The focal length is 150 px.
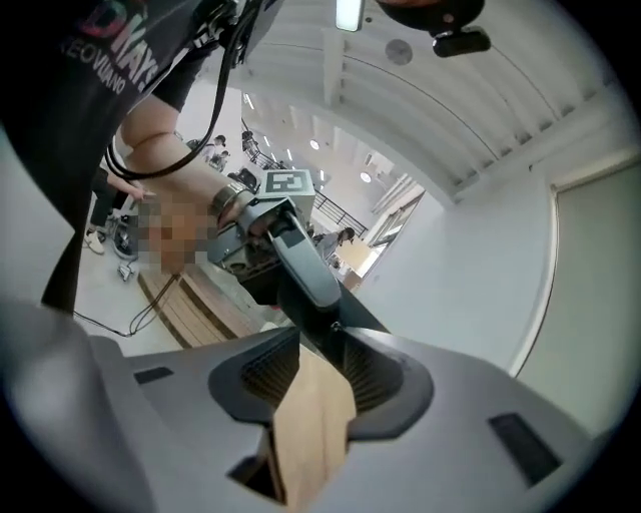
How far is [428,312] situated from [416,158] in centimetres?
166.4

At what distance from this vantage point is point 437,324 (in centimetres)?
77.6

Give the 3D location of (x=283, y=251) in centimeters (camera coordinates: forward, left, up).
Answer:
(13.2, 3.2, 0.2)

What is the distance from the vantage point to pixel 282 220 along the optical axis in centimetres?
15.6

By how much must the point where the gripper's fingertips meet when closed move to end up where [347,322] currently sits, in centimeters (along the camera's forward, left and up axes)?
(1.6, -3.0, -0.5)

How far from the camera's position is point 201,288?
47.25 inches

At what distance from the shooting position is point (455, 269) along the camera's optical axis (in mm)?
953

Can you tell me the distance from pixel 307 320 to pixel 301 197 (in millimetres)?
128

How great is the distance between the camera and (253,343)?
7.6 centimetres

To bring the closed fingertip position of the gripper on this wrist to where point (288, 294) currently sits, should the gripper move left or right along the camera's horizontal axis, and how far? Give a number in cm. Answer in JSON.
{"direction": "left", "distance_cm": 2.3}

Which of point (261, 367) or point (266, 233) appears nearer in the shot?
point (261, 367)

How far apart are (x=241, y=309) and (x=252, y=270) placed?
1.51 m

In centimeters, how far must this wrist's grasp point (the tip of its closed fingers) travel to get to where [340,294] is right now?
3.3

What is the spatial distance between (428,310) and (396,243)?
1.80 m

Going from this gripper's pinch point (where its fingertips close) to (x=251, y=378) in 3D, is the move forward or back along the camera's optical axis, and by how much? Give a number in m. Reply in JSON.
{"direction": "back", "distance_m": 0.044}

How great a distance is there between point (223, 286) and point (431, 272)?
2099 millimetres

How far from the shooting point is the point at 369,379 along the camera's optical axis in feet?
0.25

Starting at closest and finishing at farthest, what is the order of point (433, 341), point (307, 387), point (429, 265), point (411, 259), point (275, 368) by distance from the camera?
point (275, 368), point (307, 387), point (433, 341), point (429, 265), point (411, 259)

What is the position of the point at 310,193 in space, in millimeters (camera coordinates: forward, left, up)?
(165, 11, 69)

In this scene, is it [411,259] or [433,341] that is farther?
[411,259]

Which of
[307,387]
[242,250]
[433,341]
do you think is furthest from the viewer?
[433,341]

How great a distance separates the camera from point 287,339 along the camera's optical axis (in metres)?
0.09

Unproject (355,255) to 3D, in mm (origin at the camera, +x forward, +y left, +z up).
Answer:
(3188, -745, -38)

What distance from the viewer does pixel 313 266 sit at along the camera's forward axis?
12.5 centimetres

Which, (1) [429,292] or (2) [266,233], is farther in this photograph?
(1) [429,292]

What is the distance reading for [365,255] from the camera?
3193 mm

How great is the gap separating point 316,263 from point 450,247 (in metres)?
1.61
